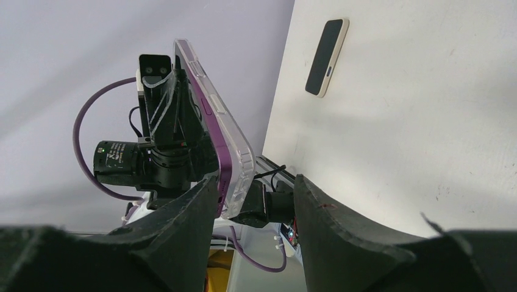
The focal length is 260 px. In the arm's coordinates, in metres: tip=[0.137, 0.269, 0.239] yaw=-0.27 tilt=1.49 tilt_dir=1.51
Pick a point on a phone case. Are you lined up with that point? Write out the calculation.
Phone case: at (241, 152)
Where the gripper would land if lowered vertically: (508, 210)
Gap right in the image ≈ -0.002 m
Gap up in the image ≈ 0.017 m
Image right, in the arm's axes = (cos(yaw), sin(yaw)) = (cos(-0.27), sin(-0.27)) = (0.964, -0.267)
Image up, in the arm's axes = (-sin(yaw), cos(yaw)) = (0.267, 0.964)
Move = gap right × image right + gap up × image up = -0.002 × (0.964, -0.267) + 0.017 × (0.267, 0.964) = (0.003, 0.017) m
Target = tip + move = (0.137, 0.269) + (0.003, 0.017) = (0.140, 0.286) m
Length of the move = √(0.003² + 0.017²) = 0.017 m
Lined up (within 0.02 m)? 0.017 < 0.02, so yes
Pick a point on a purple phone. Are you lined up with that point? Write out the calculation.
Purple phone: at (209, 117)
Where the gripper would land if lowered vertically: (508, 210)
Gap right in the image ≈ -0.017 m
Gap up in the image ≈ 0.047 m
Image right, in the arm's axes = (cos(yaw), sin(yaw)) = (cos(-0.27), sin(-0.27)) = (0.964, -0.267)
Image up, in the arm's axes = (-sin(yaw), cos(yaw)) = (0.267, 0.964)
Move = gap right × image right + gap up × image up = -0.017 × (0.964, -0.267) + 0.047 × (0.267, 0.964) = (-0.004, 0.050) m
Target = tip + move = (0.137, 0.269) + (-0.004, 0.050) = (0.133, 0.319) m
Length of the move = √((-0.004)² + 0.050²) = 0.050 m
Lined up (within 0.02 m)? 0.050 ≥ 0.02, so no
